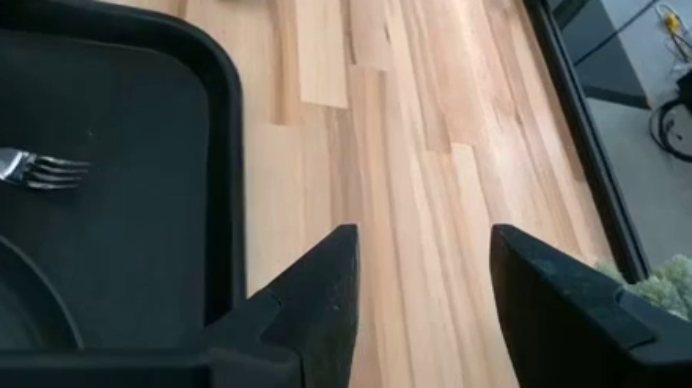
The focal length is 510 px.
Tell me the sideways offset of the fork relative to the end effector. Tell me briefly.
8.9 inches left or so.
Tell me the sideways offset of the tray @ (92, 80) relative to the end effector. Tell me briefly.
8.4 inches left or so.
Guess how far the tray @ (92, 80) is from the lens. Tell me briefly.
Around 13.9 inches.
